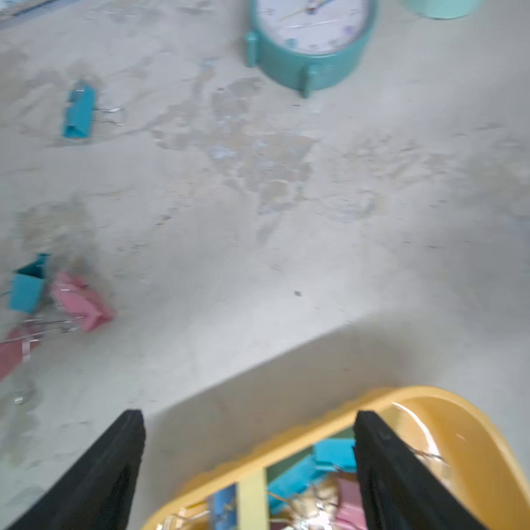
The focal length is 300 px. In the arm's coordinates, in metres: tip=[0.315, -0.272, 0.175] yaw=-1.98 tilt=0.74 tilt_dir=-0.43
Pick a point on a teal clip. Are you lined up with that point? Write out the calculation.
Teal clip: pixel (28, 282)
Spot straight below the gripper: (249, 376)
Gap right in the picture: about -0.177 m
Gap up in the picture: about 0.069 m
Picture right, in the arm's axes = (cos(yaw), sin(yaw)) = (cos(-1.98), sin(-1.98)) = (-0.398, -0.917)
Picture up, in the arm's axes = (-sin(yaw), cos(yaw)) = (0.917, -0.398)
Move = gap right * picture right + gap up * picture up = -0.177 * (-0.398, -0.917) + 0.069 * (0.917, -0.398) = (0.134, 0.135) m
Target = tip + move = (0.315, -0.272) + (0.134, 0.135) = (0.449, -0.137) m
Distance to move = sqrt(0.134^2 + 0.135^2) = 0.190 m
Lined up (within 0.02 m)? 0.190 >= 0.02, so no
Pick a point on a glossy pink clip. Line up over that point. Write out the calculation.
Glossy pink clip: pixel (78, 300)
Spot straight below the gripper: (249, 376)
Gap right in the picture: about -0.141 m
Gap up in the picture: about 0.057 m
Picture right, in the arm's axes = (cos(yaw), sin(yaw)) = (cos(-1.98), sin(-1.98)) = (-0.398, -0.917)
Picture up, in the arm's axes = (-sin(yaw), cos(yaw)) = (0.917, -0.398)
Move = gap right * picture right + gap up * picture up = -0.141 * (-0.398, -0.917) + 0.057 * (0.917, -0.398) = (0.108, 0.107) m
Target = tip + move = (0.315, -0.272) + (0.108, 0.107) = (0.423, -0.165) m
Distance to move = sqrt(0.108^2 + 0.107^2) = 0.152 m
Lined up already (within 0.02 m)? 0.152 >= 0.02, so no
